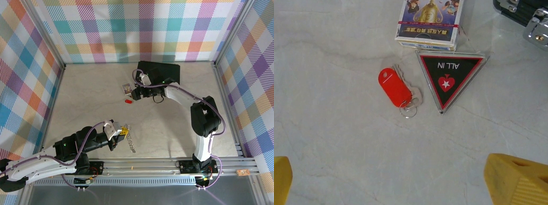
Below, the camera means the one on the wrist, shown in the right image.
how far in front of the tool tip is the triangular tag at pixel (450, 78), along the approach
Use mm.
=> 113 millimetres
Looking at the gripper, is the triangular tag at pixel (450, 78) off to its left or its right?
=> right
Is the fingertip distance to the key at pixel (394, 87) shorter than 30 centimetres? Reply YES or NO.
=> YES
